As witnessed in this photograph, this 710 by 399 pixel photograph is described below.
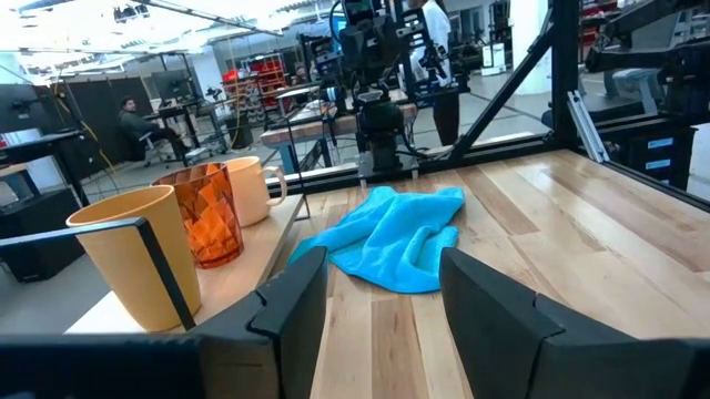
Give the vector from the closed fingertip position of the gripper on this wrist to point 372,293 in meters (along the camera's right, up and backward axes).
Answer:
(0.007, -0.084, -0.299)

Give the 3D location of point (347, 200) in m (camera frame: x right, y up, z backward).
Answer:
(-0.019, 0.006, -0.706)

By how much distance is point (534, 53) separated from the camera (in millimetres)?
687

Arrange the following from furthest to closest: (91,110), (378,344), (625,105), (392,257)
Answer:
(91,110), (625,105), (392,257), (378,344)

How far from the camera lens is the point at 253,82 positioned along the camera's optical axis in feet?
15.04

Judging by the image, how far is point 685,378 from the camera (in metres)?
0.04

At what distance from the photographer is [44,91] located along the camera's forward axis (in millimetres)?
3810

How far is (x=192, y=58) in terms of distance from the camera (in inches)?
178.11

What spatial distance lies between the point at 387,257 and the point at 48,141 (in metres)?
4.47

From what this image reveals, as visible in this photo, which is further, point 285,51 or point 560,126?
point 285,51

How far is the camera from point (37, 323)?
2307mm

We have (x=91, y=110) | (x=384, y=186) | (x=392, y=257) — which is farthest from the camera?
(x=91, y=110)

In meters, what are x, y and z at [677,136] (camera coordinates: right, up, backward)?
(0.638, 0.132, -0.709)

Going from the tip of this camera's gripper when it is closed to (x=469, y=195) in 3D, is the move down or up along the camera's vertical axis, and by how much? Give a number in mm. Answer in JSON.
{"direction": "up", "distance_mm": 32}

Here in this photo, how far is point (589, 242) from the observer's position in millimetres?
417

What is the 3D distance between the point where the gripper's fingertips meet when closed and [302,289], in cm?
3.8

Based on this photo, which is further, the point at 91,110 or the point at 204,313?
the point at 91,110

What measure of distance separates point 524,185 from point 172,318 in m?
0.55

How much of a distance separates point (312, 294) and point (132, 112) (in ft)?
16.98

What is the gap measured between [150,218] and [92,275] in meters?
3.28

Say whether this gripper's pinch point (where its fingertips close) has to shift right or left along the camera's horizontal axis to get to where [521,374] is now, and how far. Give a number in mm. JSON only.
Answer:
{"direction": "right", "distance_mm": 19}

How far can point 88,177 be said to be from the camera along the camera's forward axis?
12.786 ft

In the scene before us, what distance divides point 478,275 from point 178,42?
5.33 meters

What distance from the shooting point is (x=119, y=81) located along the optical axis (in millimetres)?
4372

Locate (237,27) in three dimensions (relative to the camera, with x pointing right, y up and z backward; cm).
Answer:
(-148.5, 218.9, -443.9)

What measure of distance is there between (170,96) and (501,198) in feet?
16.21

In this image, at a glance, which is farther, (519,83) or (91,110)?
(91,110)
